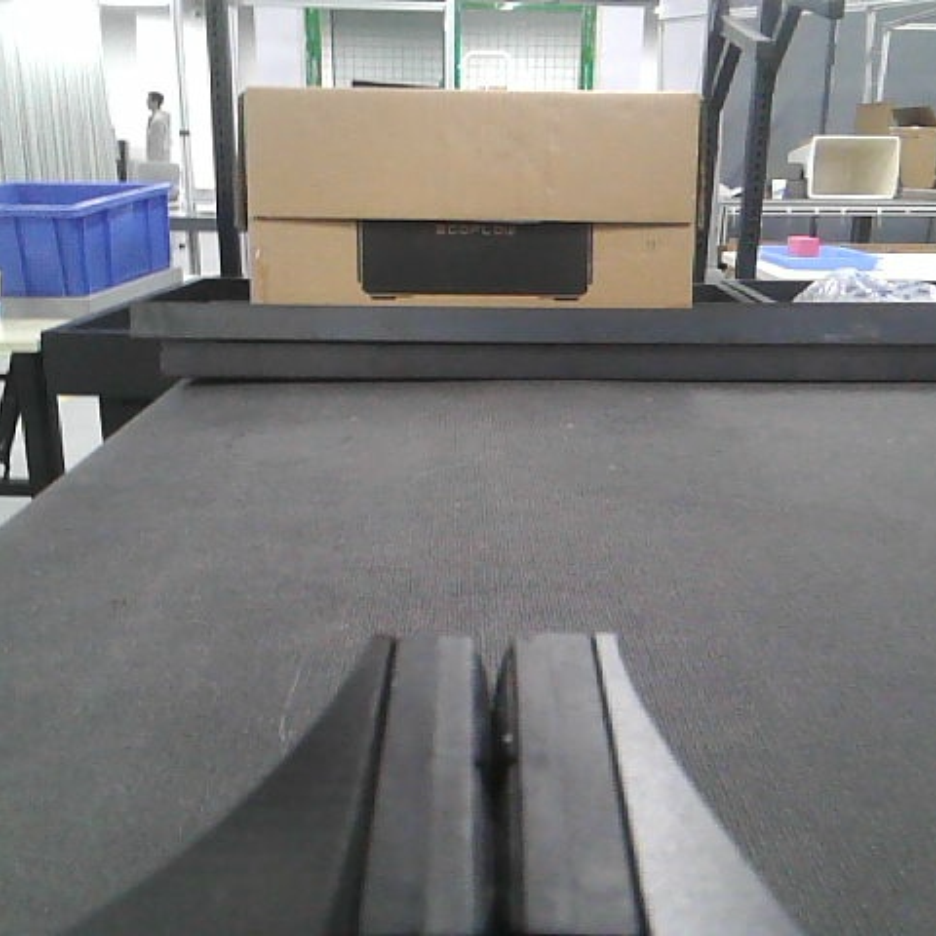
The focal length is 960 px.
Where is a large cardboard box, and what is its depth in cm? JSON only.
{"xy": [387, 194], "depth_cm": 92.6}
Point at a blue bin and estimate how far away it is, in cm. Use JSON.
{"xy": [61, 238], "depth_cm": 141.2}
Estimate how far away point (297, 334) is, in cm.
93.6
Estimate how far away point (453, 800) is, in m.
0.083
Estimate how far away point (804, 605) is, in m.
0.506
